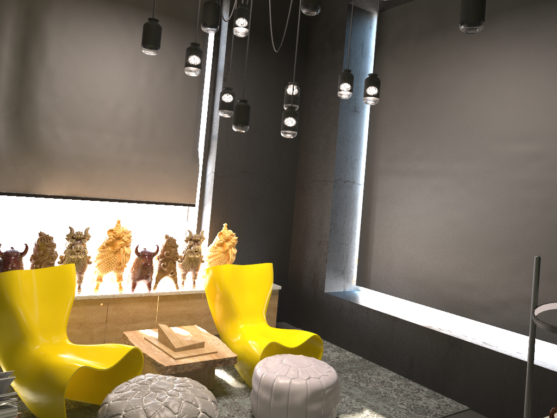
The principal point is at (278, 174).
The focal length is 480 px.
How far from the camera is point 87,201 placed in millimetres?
4950

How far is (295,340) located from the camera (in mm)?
3810

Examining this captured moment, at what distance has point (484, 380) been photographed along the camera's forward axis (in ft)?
11.9

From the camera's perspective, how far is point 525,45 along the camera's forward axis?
4069 millimetres

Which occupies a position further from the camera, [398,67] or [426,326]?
[398,67]

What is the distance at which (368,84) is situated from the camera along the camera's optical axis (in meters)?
3.67

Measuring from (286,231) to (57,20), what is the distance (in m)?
3.28

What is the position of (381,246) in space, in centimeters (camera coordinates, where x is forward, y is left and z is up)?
(518, -111, -78)

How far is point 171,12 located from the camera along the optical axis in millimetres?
5133

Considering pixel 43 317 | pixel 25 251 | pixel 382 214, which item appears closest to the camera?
pixel 43 317

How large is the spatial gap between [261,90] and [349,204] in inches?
64.6

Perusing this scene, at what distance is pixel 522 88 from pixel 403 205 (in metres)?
1.60

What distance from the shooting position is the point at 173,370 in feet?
10.8

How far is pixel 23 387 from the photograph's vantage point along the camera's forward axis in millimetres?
2958

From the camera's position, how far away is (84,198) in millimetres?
4665

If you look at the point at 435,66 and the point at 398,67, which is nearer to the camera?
the point at 435,66

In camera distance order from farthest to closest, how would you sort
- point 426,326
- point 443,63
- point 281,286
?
point 281,286 > point 443,63 > point 426,326

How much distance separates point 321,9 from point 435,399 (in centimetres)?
428

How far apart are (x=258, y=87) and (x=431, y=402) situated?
358 cm

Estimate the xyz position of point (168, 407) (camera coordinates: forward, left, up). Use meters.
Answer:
(2.55, 0.58, -1.24)

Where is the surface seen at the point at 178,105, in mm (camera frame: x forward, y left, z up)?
(5197, 1078, 737)

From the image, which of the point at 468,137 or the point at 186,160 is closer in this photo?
the point at 468,137

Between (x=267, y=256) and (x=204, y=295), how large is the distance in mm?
1097
